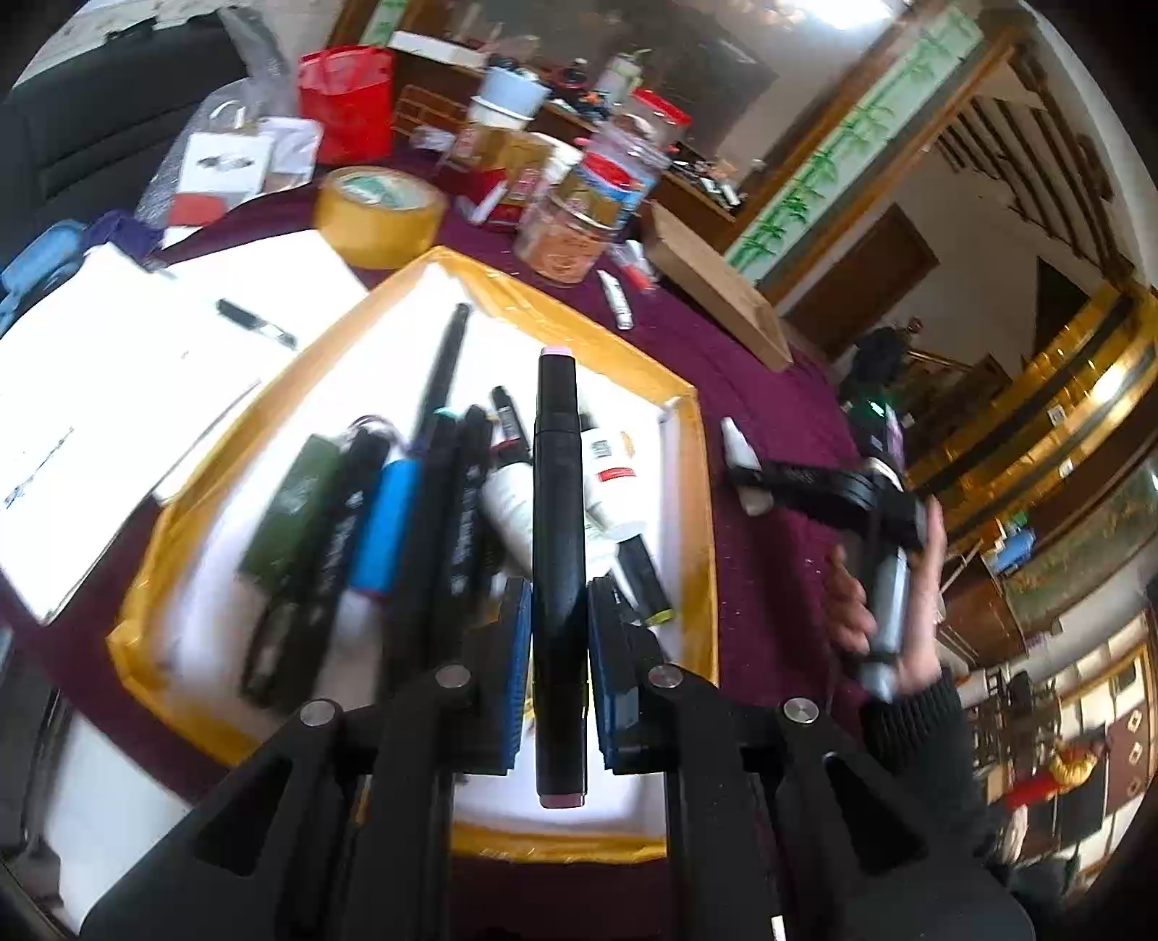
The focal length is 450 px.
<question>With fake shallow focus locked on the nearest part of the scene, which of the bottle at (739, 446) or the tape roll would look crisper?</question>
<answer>the tape roll</answer>
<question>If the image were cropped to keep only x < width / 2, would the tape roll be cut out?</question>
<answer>no</answer>
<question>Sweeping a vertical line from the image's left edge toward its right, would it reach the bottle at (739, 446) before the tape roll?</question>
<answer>no</answer>
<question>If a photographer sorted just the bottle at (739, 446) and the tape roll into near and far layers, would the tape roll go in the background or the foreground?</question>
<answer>the foreground</answer>
